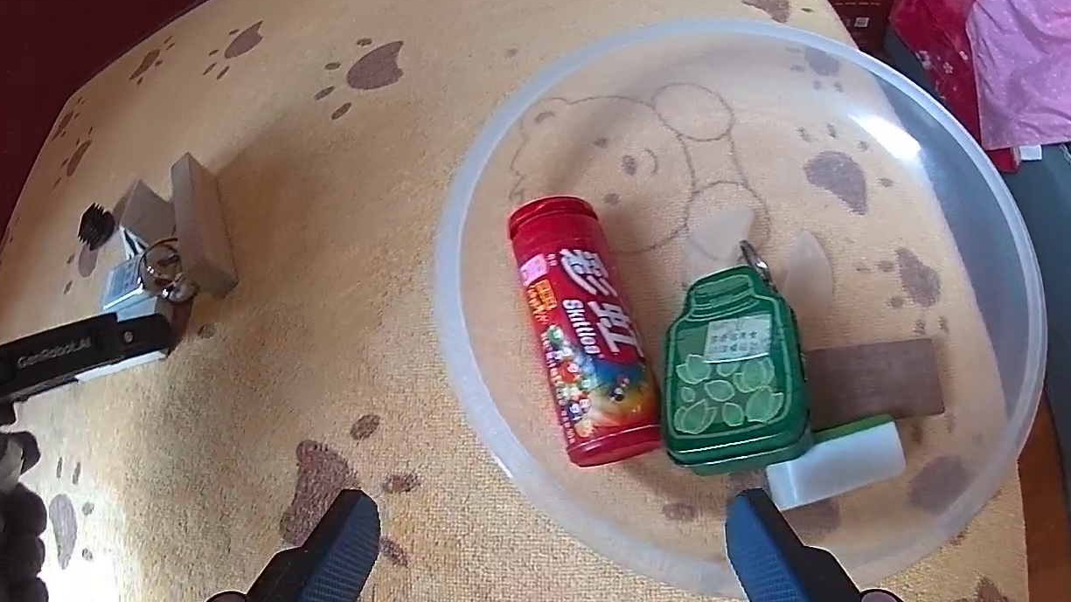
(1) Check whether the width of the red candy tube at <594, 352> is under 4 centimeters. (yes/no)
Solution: Yes
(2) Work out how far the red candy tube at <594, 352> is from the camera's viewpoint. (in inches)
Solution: Approximately 6.4 inches.
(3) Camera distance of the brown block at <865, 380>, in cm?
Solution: Roughly 16.0 centimeters.
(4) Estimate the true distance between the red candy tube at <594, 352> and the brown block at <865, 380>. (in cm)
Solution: They're about 9.3 centimeters apart.
